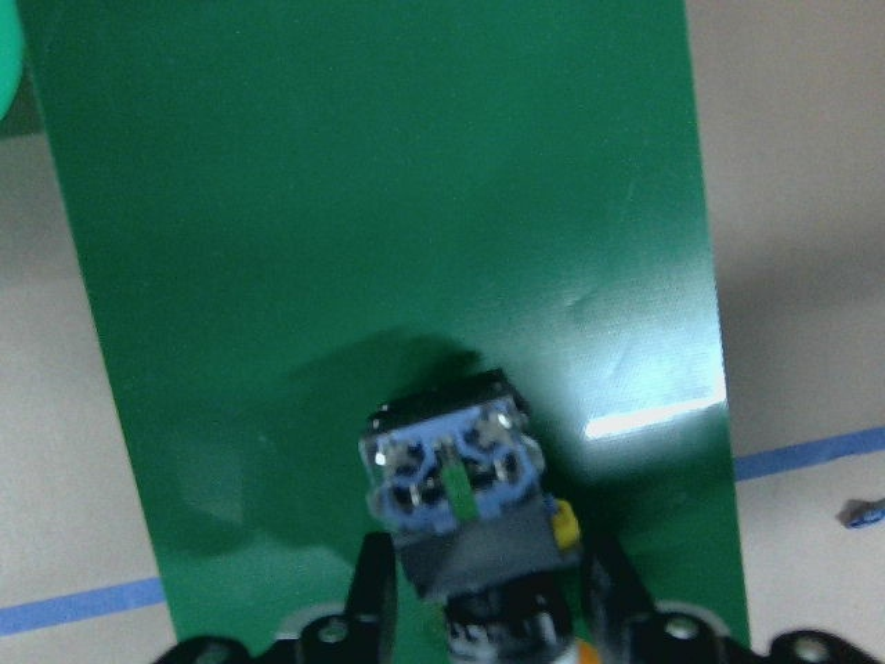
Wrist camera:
> The point at x=450, y=477 relative to the end effector axis, up/down, as seen from the wrist camera? Give it in centimetres.
3.1 cm up.
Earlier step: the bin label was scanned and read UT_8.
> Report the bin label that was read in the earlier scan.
UT_8
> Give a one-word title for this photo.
Robotics
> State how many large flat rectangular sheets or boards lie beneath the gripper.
There is one large flat rectangle beneath the gripper.
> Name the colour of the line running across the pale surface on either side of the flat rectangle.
Blue
> Compared with the jaws, is the point at x=450, y=477 on the left or the right?
Left, that's it.
